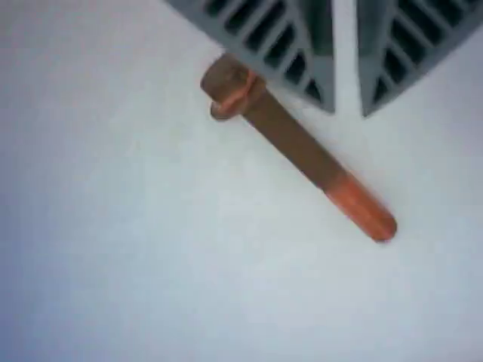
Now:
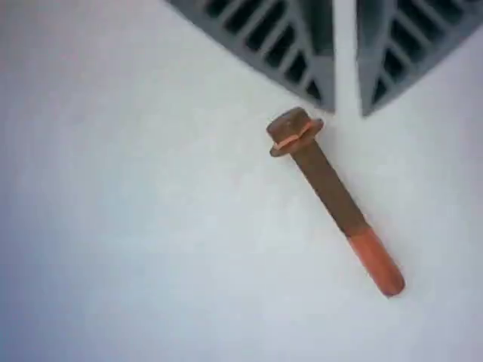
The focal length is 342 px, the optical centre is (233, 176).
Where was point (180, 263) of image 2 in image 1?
[188, 326]
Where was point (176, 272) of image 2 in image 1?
[185, 340]
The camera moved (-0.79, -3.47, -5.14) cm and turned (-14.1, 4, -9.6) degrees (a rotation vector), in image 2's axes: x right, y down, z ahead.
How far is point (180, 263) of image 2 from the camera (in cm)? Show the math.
Match in image 1: (188, 326)
Lens distortion: small
Corrected for the turn = (188, 326) rotated by (14.1, -4, 9.6) degrees = (151, 225)
Shift in y = 225 - 263 = -38 px
Pixels from centre = 225 - 176 = 49 px
Depth = (focal length * move down - pixels from centre * move ahead) / shift = (342 * (-3.47) - 49 * (-5.14)) / (-38) = (-1186.74 - (-251.86)) / (-38) = -934.88 / (-38) = 24.6 cm
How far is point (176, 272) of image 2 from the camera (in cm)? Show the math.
Match in image 1: (185, 340)
Lens distortion: small
Corrected for the turn = (185, 340) rotated by (14.1, -4, 9.6) degrees = (147, 236)
Shift in y = 236 - 272 = -36 px
Pixels from centre = 236 - 176 = 60 px
Depth = (focal length * move down - pixels from centre * move ahead) / shift = (342 * (-3.47) - 60 * (-5.14)) / (-36) = (-1186.74 - (-308.4)) / (-36) = -878.34 / (-36) = 24.4 cm
